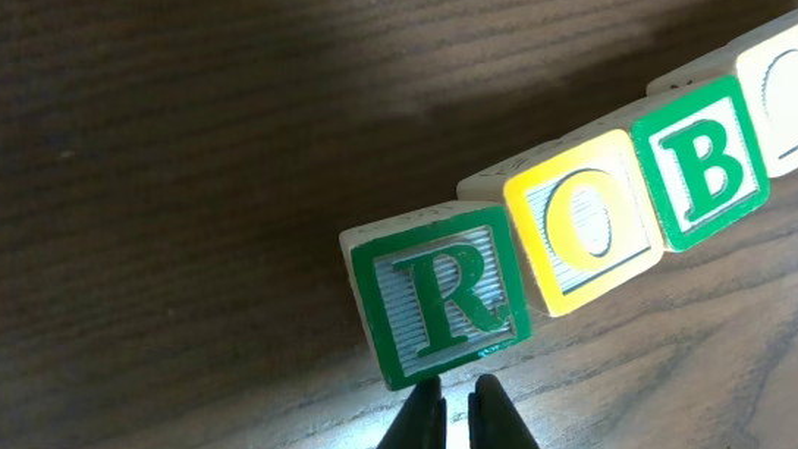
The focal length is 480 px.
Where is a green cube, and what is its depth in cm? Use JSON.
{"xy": [432, 263], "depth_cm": 8.5}
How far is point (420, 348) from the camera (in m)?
0.085
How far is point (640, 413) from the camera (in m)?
0.138
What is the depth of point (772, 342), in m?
0.151
